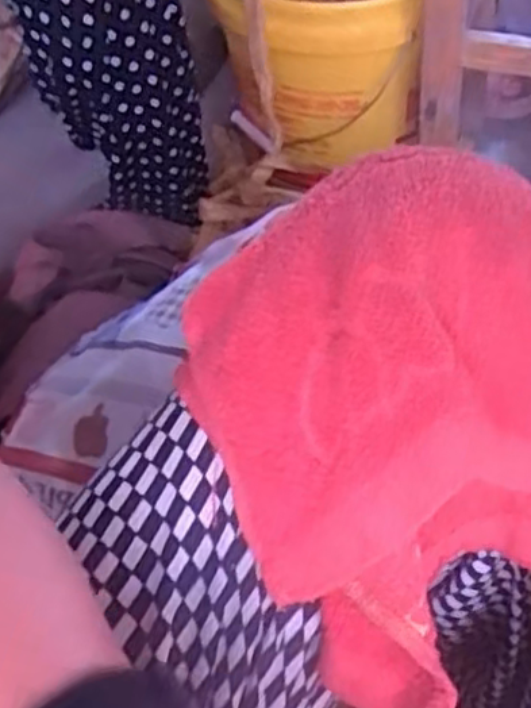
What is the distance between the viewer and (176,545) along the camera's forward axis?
1.084 ft

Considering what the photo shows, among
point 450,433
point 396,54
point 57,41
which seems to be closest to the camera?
point 450,433

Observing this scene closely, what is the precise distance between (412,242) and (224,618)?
155 mm

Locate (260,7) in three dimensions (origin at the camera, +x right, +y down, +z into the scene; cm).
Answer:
(-0.2, -32.8, 86.8)

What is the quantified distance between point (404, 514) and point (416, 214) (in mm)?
108

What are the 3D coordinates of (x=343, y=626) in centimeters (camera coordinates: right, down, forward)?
(2.9, 10.0, 31.4)

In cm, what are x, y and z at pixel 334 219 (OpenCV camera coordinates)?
(2.7, -5.0, 33.2)

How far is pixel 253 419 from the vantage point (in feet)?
1.067

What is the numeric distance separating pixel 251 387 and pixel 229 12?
67.7 centimetres

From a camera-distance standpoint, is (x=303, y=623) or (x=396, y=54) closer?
(x=303, y=623)

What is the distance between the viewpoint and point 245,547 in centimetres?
32.4

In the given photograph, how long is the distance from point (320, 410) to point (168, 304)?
32.2 cm

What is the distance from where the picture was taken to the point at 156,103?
2.309 ft

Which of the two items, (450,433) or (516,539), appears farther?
(516,539)

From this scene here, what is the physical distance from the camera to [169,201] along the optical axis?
32.29 inches

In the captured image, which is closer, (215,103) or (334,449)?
(334,449)

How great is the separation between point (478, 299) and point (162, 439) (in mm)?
135

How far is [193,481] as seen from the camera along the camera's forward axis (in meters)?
0.337

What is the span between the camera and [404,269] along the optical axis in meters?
0.309

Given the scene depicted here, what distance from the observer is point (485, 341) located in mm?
315

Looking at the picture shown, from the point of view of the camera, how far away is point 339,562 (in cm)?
30.3

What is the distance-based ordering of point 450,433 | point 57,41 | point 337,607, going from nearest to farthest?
point 450,433, point 337,607, point 57,41

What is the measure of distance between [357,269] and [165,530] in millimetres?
122
